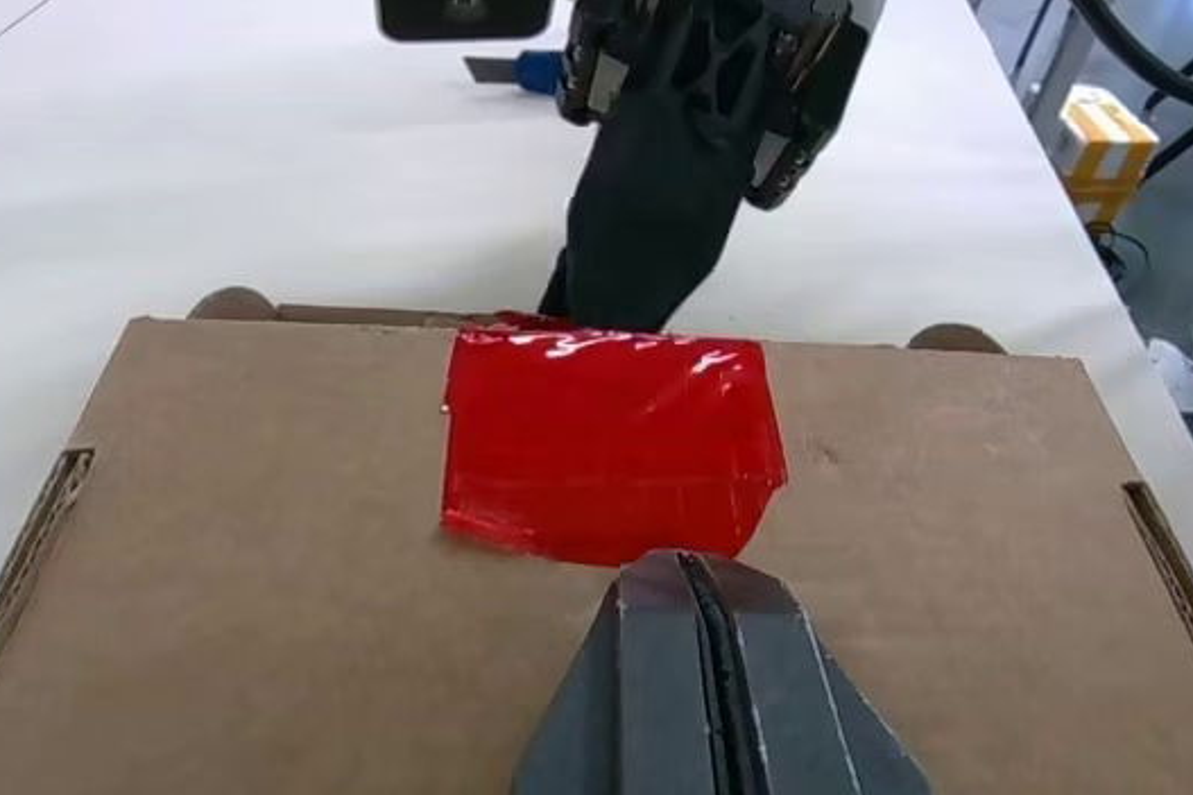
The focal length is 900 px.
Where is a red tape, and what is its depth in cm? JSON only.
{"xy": [610, 440], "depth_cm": 11.9}
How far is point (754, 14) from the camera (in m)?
0.156
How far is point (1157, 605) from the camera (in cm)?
11.0
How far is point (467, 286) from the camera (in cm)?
23.1
